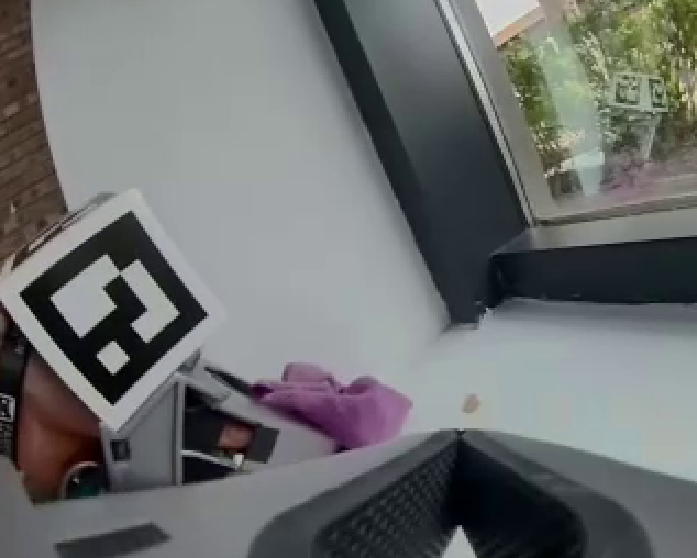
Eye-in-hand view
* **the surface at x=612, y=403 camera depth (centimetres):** 13.7
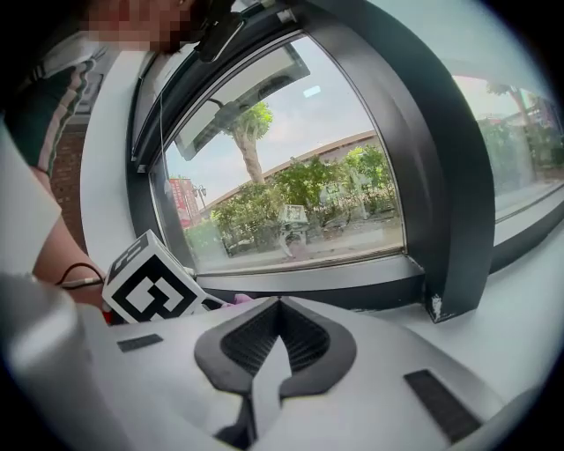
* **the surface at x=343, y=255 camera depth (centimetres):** 24.7
